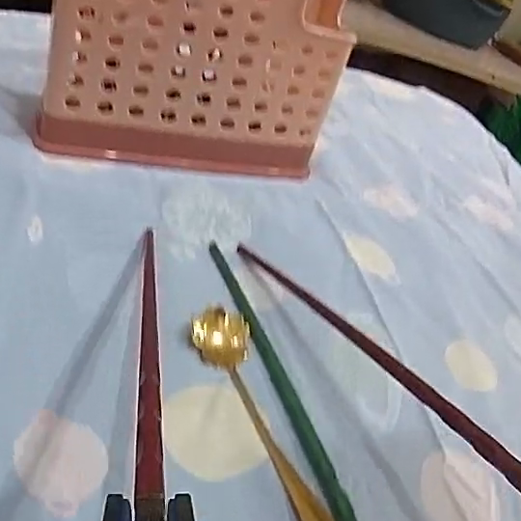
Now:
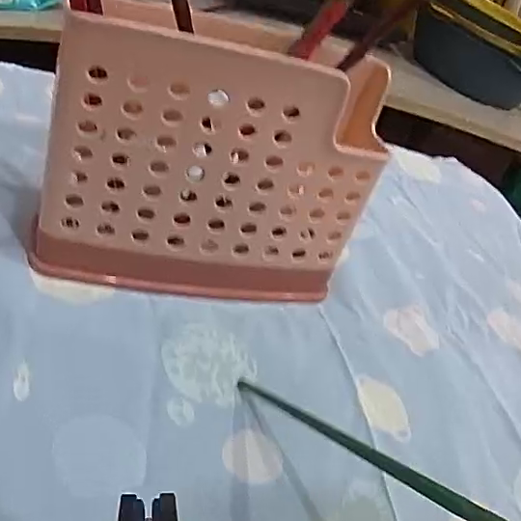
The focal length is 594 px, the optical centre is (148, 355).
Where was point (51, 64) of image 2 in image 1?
[41, 4]
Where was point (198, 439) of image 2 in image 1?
[200, 271]
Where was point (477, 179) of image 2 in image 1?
[447, 102]
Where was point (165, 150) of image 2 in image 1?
[155, 30]
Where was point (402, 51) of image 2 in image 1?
out of view
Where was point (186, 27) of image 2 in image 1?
out of view
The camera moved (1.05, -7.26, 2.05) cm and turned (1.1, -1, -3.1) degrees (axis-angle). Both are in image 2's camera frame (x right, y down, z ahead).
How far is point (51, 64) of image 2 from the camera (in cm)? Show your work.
In image 1: (41, 4)
Lens distortion: too large to triangulate
Depth by eye ~ 60.1 cm
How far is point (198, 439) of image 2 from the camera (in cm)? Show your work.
In image 1: (200, 271)
Lens distortion: small
With the camera's turn undone = (200, 271) rotated by (-1.1, 1, 3.1) degrees = (214, 286)
Shift in y = 286 - 439 = -153 px
Pixels from centre = 286 - 355 = -69 px
Depth = (focal length * move down - pixels from centre * move ahead) / shift = (594 * (-7.26) - (-69) * 2.05) / (-153) = (-4312.44 - (-141.45)) / (-153) = -4170.99 / (-153) = 27.3 cm
